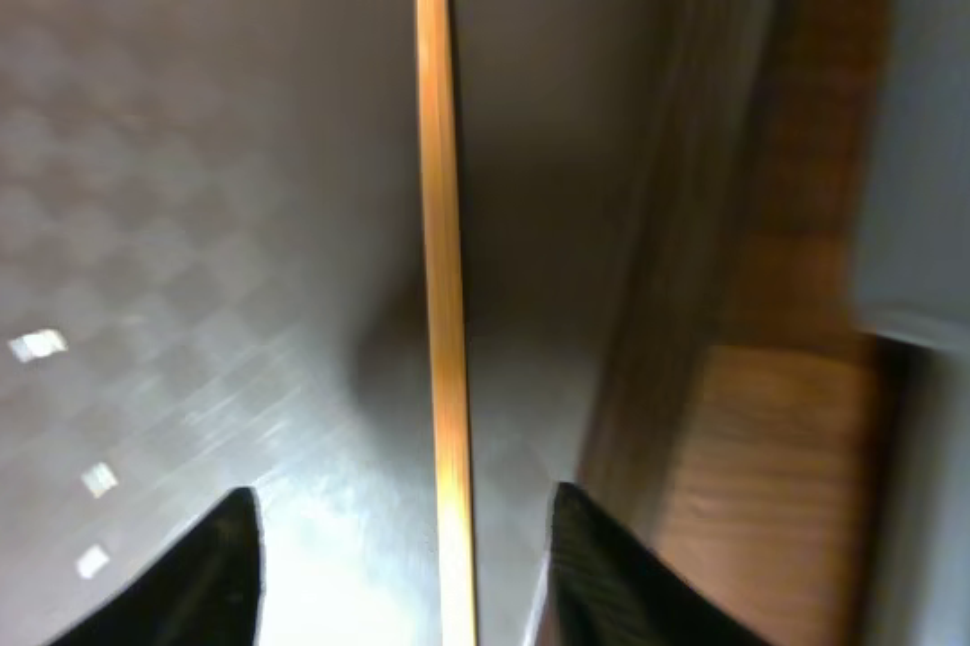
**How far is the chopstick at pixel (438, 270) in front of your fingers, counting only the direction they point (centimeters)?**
5

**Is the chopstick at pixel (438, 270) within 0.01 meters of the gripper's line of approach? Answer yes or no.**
No.

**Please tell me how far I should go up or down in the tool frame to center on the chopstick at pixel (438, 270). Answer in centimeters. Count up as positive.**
3

